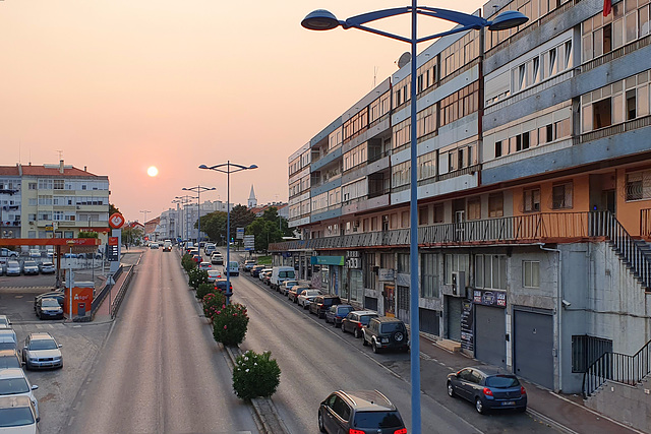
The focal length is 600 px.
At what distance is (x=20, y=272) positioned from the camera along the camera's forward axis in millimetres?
70938

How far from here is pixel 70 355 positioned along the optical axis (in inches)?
1154

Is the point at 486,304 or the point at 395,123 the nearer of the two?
the point at 486,304

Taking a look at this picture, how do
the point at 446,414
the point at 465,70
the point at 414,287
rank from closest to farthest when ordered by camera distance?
the point at 414,287, the point at 446,414, the point at 465,70

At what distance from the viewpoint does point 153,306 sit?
46719 mm

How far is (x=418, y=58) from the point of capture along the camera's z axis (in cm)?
3794

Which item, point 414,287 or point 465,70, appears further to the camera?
point 465,70

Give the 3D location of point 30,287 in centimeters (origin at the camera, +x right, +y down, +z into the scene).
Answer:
(-2968, 705, 5988)

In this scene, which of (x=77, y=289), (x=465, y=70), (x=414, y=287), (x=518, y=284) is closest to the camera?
(x=414, y=287)

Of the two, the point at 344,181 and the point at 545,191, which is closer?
the point at 545,191

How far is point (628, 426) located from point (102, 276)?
60405 mm

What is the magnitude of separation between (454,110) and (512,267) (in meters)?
10.8

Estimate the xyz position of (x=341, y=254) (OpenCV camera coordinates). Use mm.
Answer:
(1429, 3412, 54031)

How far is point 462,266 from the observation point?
32031 mm

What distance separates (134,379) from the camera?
24.2m

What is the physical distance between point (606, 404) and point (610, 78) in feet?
38.3

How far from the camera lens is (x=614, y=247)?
21641mm

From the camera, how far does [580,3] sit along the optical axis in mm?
23766

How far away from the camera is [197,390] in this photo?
73.6 ft

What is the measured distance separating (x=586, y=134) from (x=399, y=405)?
12.7m

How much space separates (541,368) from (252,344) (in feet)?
49.4

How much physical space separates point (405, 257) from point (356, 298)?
11.3 m

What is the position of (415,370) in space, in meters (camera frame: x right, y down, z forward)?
(1.76, 3.00, 11.66)
